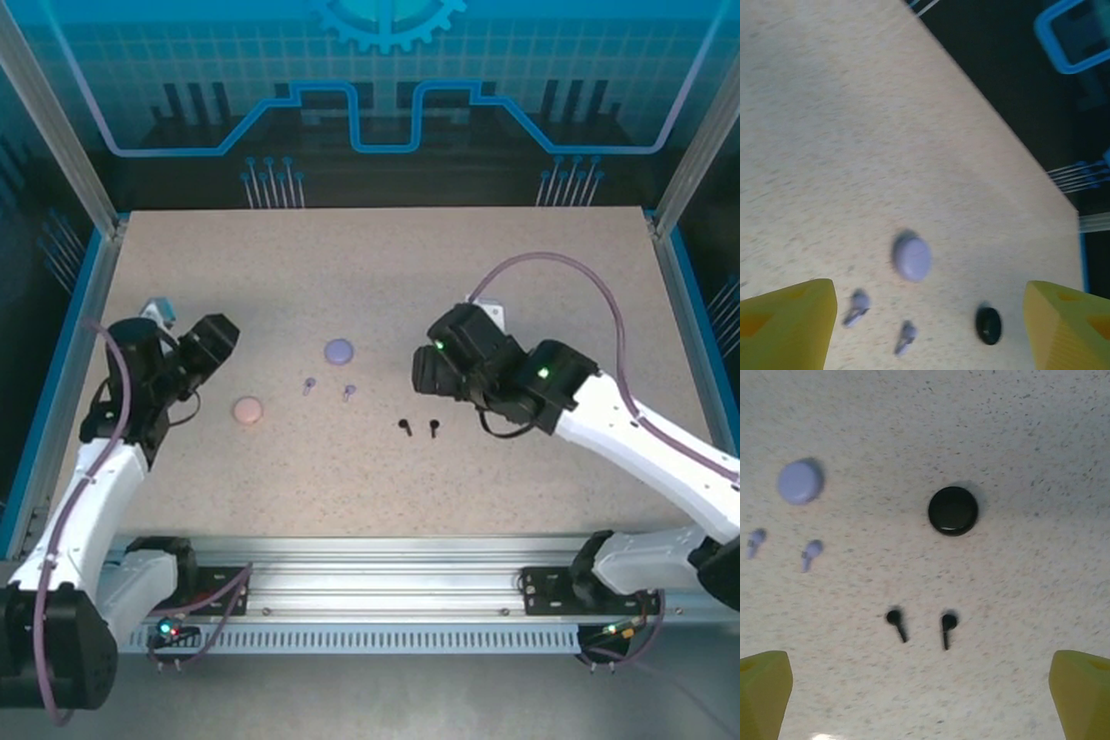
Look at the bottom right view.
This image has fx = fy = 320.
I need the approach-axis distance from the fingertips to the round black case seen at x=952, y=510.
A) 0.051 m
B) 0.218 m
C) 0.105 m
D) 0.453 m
B) 0.218 m
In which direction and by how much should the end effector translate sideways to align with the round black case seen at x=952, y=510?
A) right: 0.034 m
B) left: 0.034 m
A) right: 0.034 m
